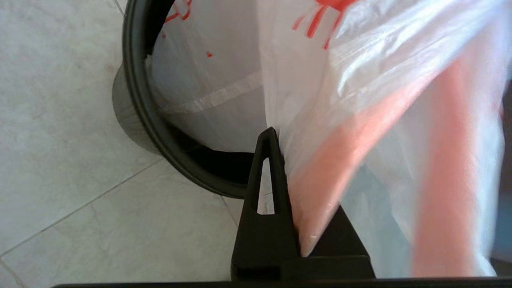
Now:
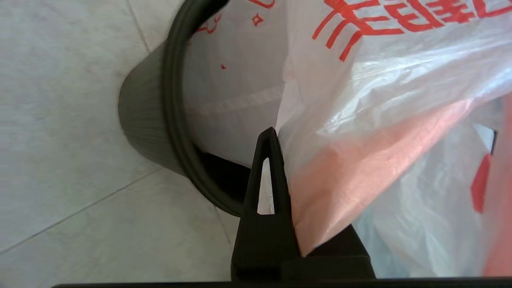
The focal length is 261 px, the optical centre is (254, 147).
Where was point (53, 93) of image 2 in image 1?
[46, 91]
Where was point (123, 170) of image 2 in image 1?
[124, 163]
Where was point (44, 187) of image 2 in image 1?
[48, 183]
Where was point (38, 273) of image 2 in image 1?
[51, 266]
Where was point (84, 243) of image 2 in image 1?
[92, 236]
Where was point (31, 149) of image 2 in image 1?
[32, 147]
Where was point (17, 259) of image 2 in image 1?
[29, 253]
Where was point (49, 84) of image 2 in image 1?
[43, 83]
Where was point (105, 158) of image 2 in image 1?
[105, 152]
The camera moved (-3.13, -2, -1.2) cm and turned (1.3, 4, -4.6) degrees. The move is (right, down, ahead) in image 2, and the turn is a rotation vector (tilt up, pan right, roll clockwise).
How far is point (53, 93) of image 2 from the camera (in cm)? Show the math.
In image 1: (46, 91)
Lens distortion: small
Without the rotation = (46, 91) rotated by (-1.3, -4, 4.6) degrees = (21, 76)
Parallax in x = 21 - 53 = -32 px
Pixels from centre = 21 - 254 = -233 px
Depth = (focal length * move right - pixels from centre * move ahead) / parallax = (261 * (-3.13) - (-233) * (-1.2)) / (-32) = (-816.93 - 279.6) / (-32) = -1096.53 / (-32) = 34.3 cm
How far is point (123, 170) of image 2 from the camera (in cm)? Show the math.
In image 1: (124, 163)
Lens distortion: small
Without the rotation = (124, 163) rotated by (-1.3, -4, 4.6) degrees = (99, 158)
Parallax in x = 99 - 123 = -24 px
Pixels from centre = 99 - 254 = -155 px
Depth = (focal length * move right - pixels from centre * move ahead) / parallax = (261 * (-3.13) - (-155) * (-1.2)) / (-24) = (-816.93 - 186) / (-24) = -1002.93 / (-24) = 41.8 cm
